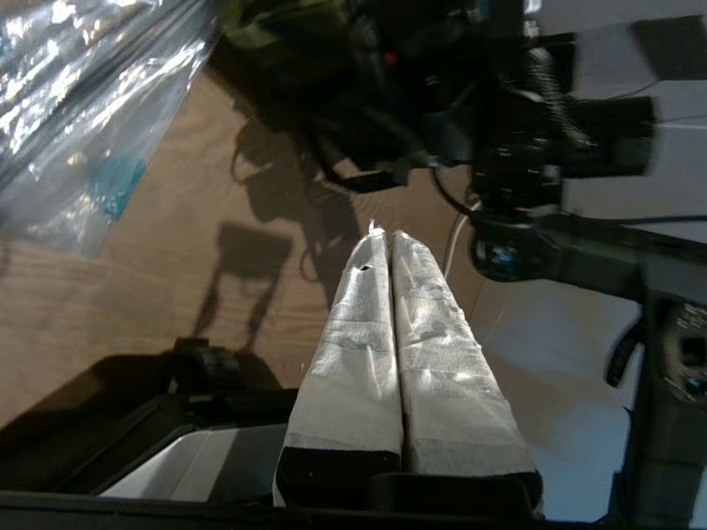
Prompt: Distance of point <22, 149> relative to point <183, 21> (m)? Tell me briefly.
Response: The distance from point <183, 21> to point <22, 149> is 0.244 m.

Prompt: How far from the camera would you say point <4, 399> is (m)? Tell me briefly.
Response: Along the camera's viewing axis, point <4, 399> is 0.588 m out.

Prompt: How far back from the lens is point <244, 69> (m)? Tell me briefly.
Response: Relative to the camera, point <244, 69> sits at a depth of 0.696 m.

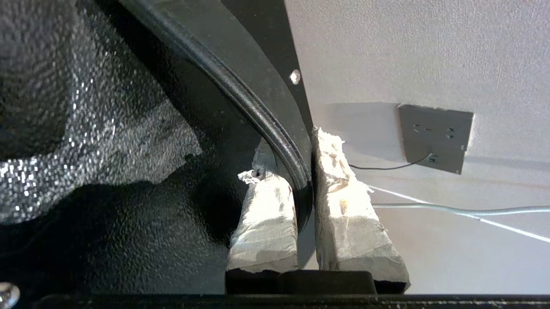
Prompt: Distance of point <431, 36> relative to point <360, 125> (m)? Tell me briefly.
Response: The distance from point <360, 125> to point <431, 36> is 0.193 m.

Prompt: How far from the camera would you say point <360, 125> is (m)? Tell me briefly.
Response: Along the camera's viewing axis, point <360, 125> is 0.440 m out.

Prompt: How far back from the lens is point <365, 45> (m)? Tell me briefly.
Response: Relative to the camera, point <365, 45> sits at a depth of 0.299 m.

